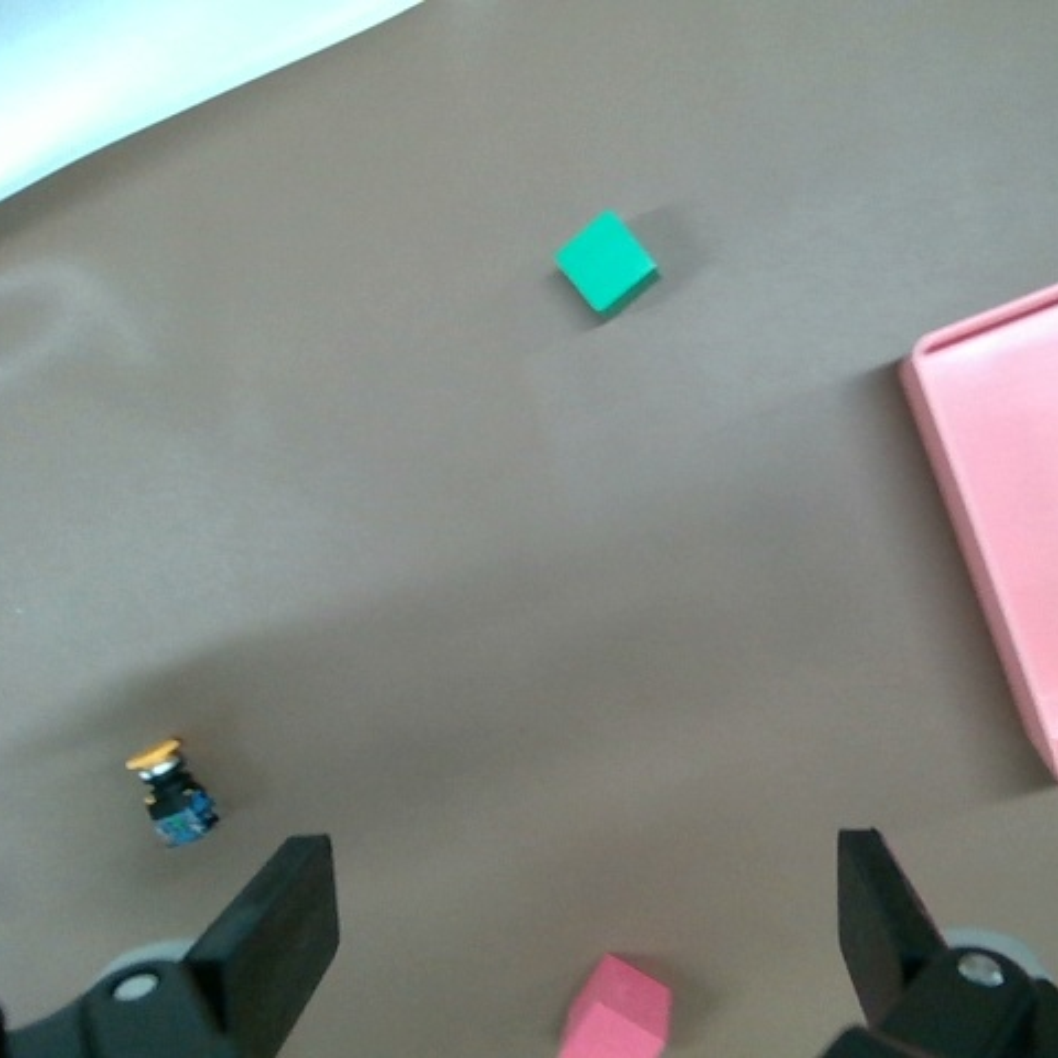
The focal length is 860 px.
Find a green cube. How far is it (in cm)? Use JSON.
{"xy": [607, 265], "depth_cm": 55.5}
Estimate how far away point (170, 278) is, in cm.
63.9
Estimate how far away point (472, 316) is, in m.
0.620
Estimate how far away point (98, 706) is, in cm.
69.2
